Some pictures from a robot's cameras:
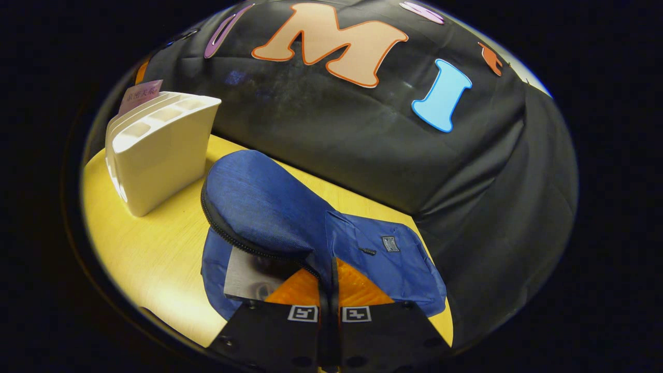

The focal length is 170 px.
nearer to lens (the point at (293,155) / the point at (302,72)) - The point at (302,72).
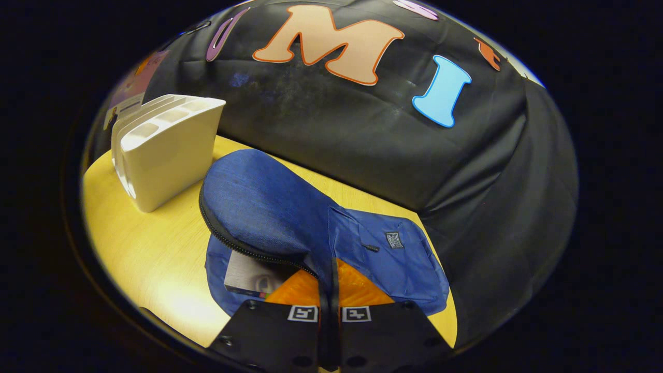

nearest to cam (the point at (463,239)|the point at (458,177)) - The point at (458,177).
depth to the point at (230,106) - 37.5 centimetres.
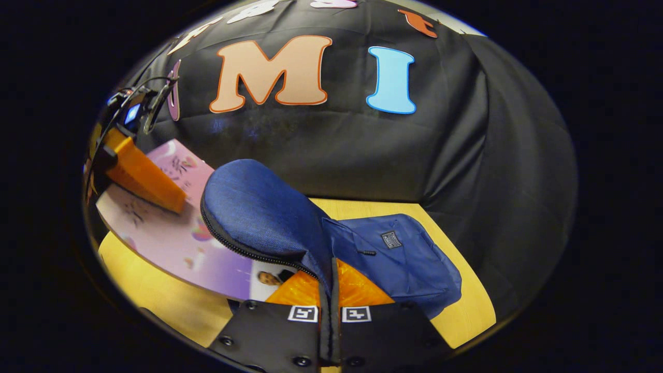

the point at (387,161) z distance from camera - 48.1 centimetres.
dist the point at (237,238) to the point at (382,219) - 31.2 centimetres.
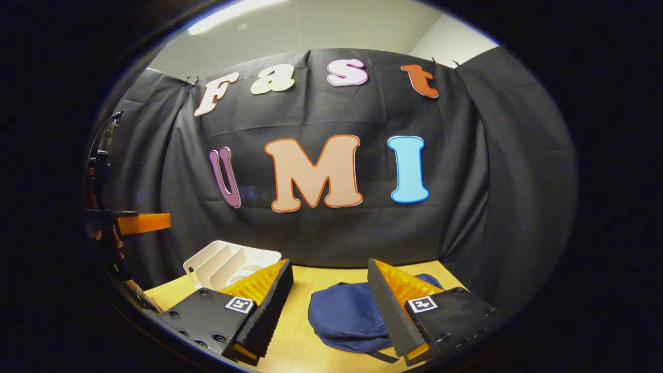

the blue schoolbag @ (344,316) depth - 28.1 centimetres.
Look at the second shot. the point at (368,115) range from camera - 38.7 centimetres.
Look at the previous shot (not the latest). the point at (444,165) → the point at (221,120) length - 76.8 centimetres.
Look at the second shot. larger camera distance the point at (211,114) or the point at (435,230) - The point at (435,230).
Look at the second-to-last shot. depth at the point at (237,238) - 9.0 centimetres.
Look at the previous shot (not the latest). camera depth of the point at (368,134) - 44.4 centimetres.
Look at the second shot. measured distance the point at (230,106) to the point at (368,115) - 41.5 centimetres.
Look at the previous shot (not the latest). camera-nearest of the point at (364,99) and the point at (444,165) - The point at (364,99).
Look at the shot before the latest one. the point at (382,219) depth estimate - 34.8 centimetres.
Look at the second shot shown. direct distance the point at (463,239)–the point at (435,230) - 17.8 centimetres.
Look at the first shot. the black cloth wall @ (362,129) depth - 40.6 centimetres.
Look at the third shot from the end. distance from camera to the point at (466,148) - 39.6 centimetres.
